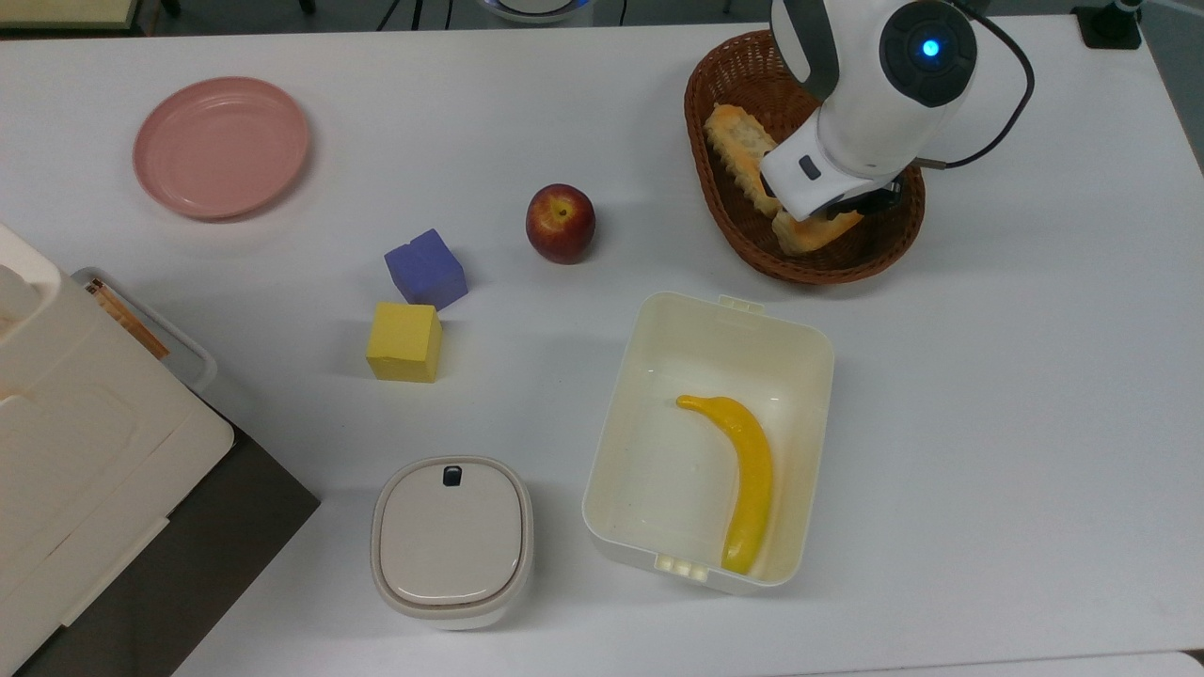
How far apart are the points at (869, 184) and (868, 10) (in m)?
0.16
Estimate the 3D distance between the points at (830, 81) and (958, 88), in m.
0.10
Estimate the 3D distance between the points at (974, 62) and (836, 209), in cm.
31.7
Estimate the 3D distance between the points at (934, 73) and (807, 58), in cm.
9.9
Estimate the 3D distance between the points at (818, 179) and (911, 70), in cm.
14.9
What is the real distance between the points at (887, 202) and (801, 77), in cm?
22.0
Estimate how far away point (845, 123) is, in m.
0.64
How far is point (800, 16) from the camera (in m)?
0.62
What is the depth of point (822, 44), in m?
0.62
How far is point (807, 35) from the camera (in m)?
0.62
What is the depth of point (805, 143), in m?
0.71
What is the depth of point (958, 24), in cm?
57.0
